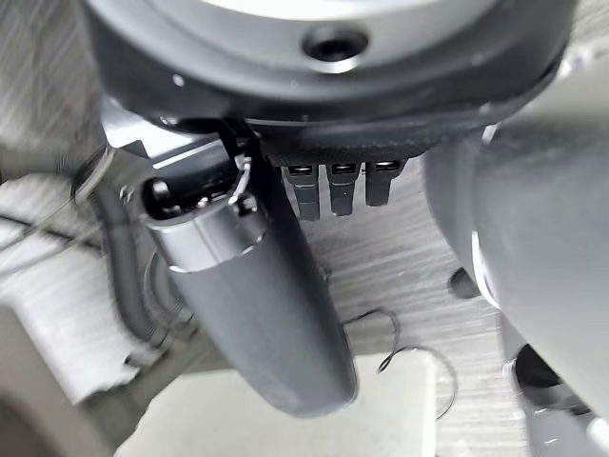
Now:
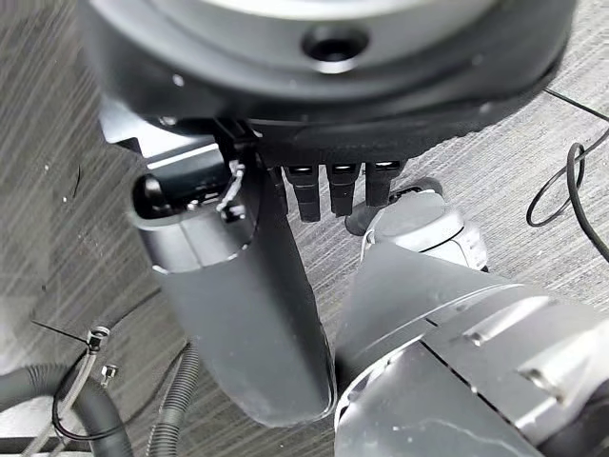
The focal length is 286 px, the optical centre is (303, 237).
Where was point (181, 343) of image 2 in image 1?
hidden
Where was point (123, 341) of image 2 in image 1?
hidden
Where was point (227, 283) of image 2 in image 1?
moved
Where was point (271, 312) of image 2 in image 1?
moved
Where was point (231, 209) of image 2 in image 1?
moved
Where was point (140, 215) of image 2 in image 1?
on the gripper
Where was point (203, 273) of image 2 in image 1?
moved
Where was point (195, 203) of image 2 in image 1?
moved
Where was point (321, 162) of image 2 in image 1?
on the gripper
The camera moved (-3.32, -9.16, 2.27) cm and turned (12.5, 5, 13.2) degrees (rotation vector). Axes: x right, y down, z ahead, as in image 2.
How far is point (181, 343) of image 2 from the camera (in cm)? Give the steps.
Same point in image 1: hidden, so can't triangulate
Estimated depth ≈ 79.8 cm
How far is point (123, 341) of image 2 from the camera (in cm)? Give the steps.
Same point in image 1: hidden, so can't triangulate
Estimated depth ≈ 85.5 cm
